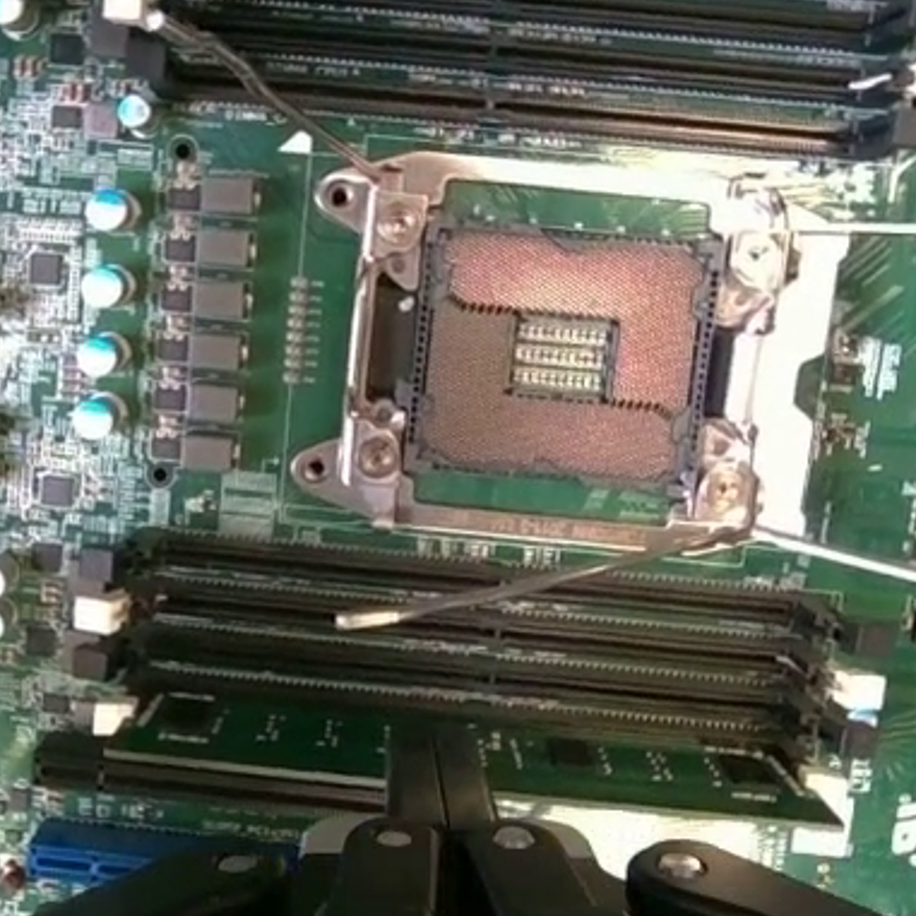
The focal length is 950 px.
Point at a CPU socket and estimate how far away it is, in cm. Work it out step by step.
Position in the image: (527, 352)
Edges: (551, 542), (584, 164)
Apparent size = √((584 - 551)² + (542 - 164)²) = 379 px
Real size ≈ 7.8 cm
Distance = focal length × real size / apparent size = 950 × 7.8 / 379 = 19.6 cm
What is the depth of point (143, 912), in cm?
8.9
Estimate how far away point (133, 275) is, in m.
0.196
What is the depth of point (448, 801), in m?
0.122
